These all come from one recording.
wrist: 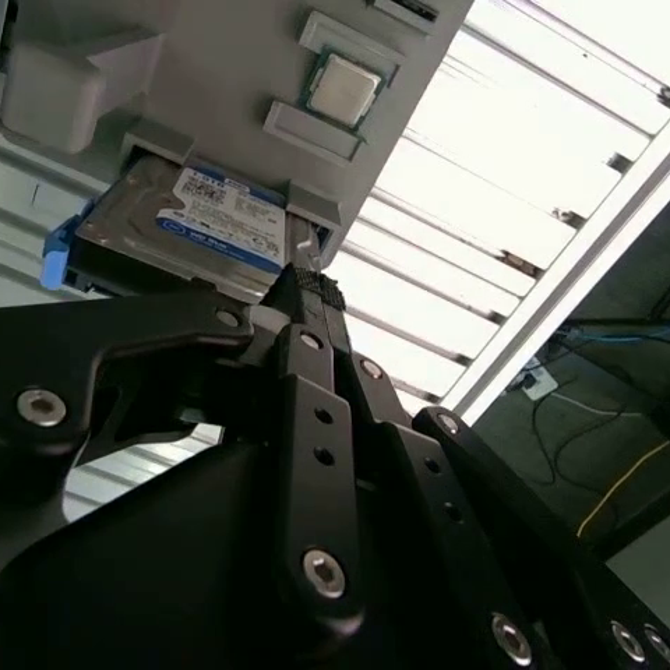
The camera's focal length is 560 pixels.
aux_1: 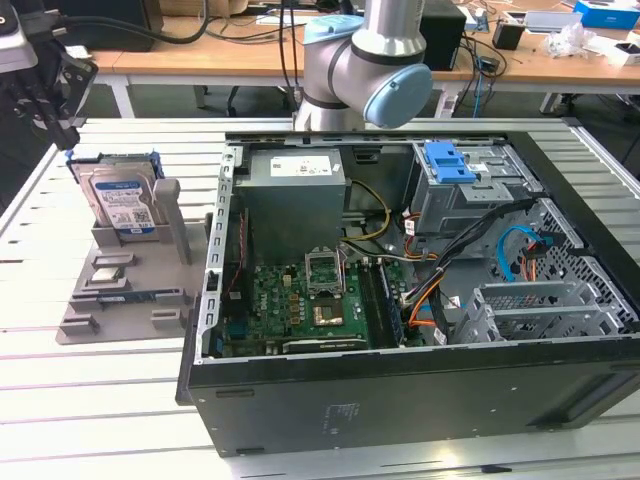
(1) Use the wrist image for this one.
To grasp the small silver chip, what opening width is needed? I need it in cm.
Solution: 3.3
